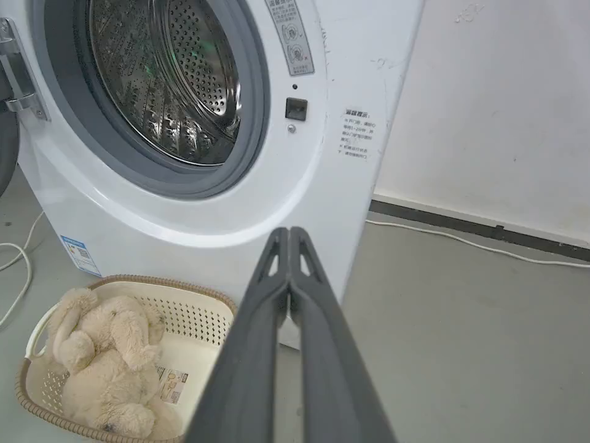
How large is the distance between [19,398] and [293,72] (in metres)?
0.531

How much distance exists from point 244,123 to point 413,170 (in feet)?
2.159

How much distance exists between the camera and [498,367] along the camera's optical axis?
0.622m

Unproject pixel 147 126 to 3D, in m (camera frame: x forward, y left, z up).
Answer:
(0.516, 0.261, 0.169)

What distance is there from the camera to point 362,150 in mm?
304

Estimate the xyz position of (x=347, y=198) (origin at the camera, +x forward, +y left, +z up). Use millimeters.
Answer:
(342, -58, 26)

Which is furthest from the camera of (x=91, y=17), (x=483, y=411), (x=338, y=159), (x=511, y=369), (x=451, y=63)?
(x=451, y=63)

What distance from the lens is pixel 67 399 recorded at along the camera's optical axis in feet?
1.378

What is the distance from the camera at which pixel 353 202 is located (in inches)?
13.50

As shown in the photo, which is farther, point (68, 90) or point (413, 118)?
point (413, 118)

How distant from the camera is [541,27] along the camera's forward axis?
0.597m

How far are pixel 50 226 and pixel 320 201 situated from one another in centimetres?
90.1

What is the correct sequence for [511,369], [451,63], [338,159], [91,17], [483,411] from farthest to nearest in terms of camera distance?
[451,63] → [511,369] → [483,411] → [91,17] → [338,159]

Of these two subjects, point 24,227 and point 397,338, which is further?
point 24,227

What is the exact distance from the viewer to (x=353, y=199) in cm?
34.1

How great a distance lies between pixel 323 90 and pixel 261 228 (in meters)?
0.205

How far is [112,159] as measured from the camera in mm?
457

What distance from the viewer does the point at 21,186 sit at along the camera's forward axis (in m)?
0.993

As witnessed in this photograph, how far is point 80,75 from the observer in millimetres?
432

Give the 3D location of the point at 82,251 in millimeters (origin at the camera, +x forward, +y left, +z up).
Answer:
(630, 466, -67)

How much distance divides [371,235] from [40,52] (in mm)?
823

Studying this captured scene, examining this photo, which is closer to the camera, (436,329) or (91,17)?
(91,17)

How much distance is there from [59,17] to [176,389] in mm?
606
